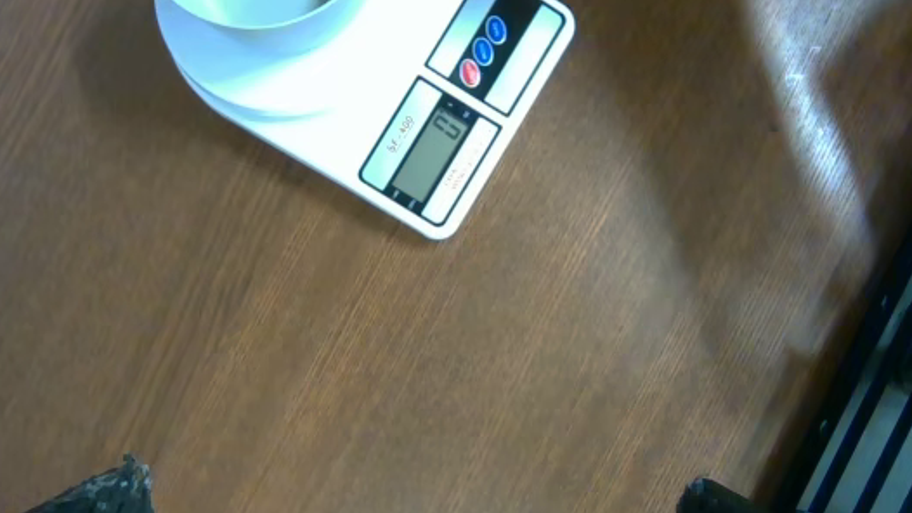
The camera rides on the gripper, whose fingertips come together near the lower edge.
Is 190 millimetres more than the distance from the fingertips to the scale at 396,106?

No.

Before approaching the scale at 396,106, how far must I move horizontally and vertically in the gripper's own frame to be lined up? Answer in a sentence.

The alignment correction needed for the scale at 396,106 in the end effector's frame is 1.5 centimetres to the left and 3.4 centimetres up.

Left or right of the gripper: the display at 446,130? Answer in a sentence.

To grasp the display at 446,130, the jaws have to slide right.

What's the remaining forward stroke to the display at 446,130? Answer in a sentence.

The approach depth from the fingertips to the display at 446,130 is about 25.5 centimetres.

